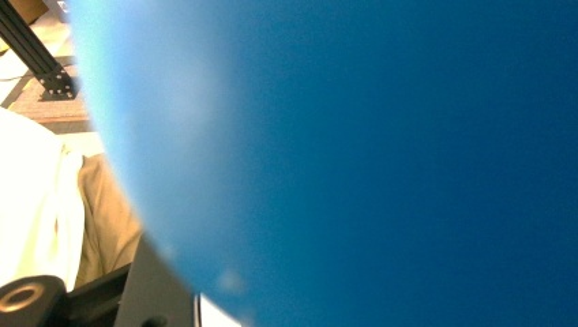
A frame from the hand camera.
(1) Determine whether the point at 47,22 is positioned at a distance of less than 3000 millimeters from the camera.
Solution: yep
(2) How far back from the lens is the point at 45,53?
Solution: 1477 millimeters from the camera.
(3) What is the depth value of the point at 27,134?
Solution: Roughly 363 millimeters from the viewpoint.
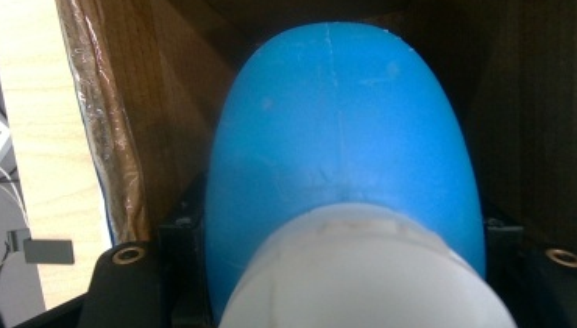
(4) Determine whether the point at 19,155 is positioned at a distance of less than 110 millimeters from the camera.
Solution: nope
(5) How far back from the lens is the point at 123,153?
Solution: 71 millimeters from the camera.
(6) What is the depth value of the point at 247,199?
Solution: Roughly 75 millimeters from the viewpoint.
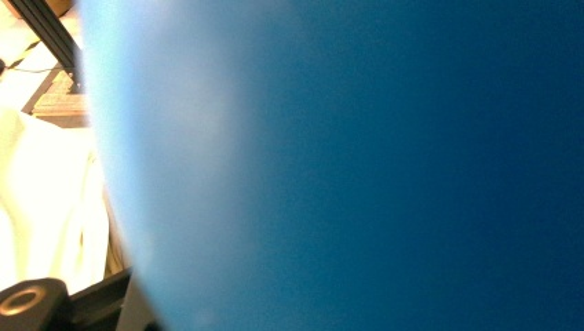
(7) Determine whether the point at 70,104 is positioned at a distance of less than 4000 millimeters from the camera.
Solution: yep
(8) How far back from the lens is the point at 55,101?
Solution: 1566 millimeters from the camera.
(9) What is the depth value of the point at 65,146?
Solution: Roughly 372 millimeters from the viewpoint.
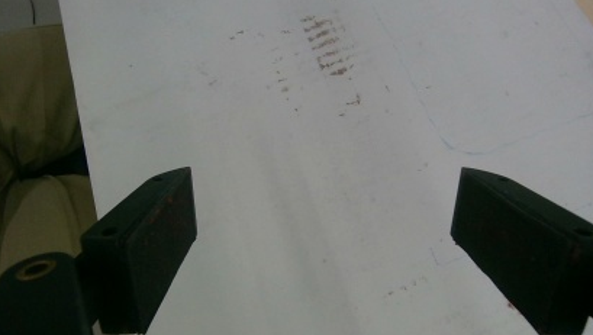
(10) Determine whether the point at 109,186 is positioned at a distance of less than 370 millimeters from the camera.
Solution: yep
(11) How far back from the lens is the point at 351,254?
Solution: 254 millimeters from the camera.
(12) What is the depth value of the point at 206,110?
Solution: Roughly 283 millimeters from the viewpoint.
